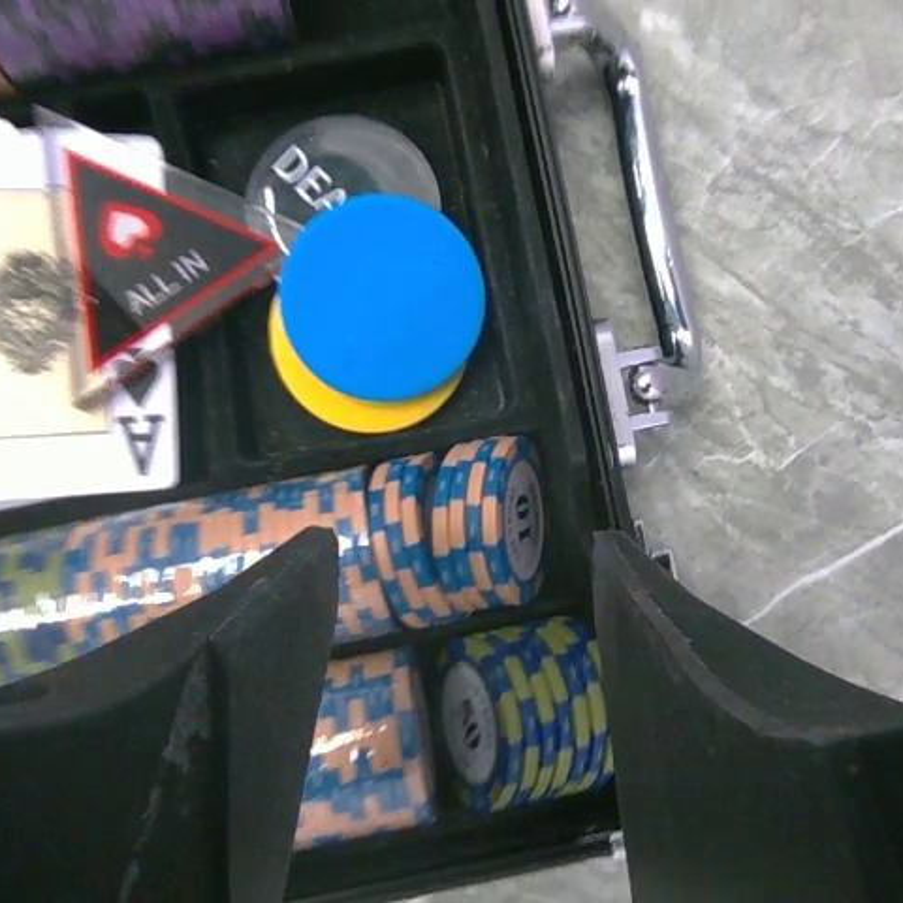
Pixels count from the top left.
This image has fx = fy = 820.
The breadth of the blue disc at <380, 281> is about 5 cm.
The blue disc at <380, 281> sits 20 cm from the camera.
